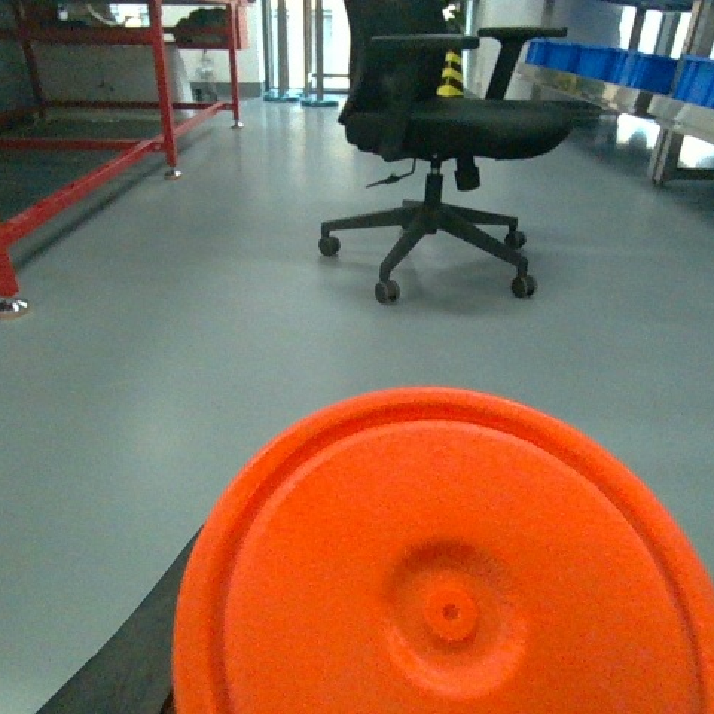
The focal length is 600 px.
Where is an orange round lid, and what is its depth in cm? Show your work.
Position in the image: (457, 573)
Opposite edges: (194, 551), (693, 551)
Size in the image = 693 - 194 = 499 px
Real size: about 5.7 cm
Depth = focal length * real size / size in the image = 600 * 5.7 / 499 = 6.9 cm
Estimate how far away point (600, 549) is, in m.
0.066
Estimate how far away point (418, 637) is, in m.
0.067
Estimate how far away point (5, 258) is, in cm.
141.2
